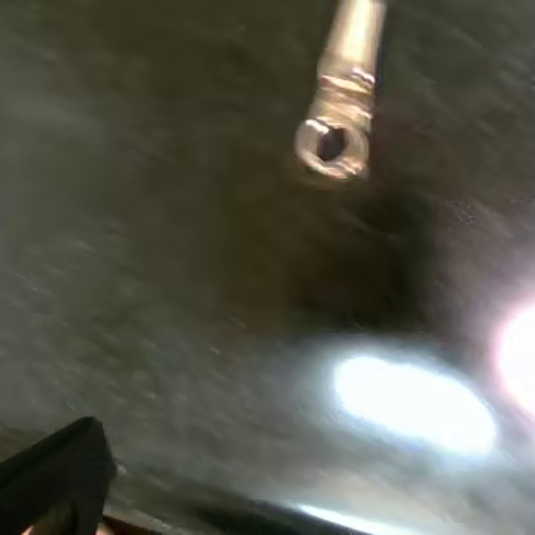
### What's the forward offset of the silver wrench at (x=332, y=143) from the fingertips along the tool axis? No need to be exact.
4 inches forward.

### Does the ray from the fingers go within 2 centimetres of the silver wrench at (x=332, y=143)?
no

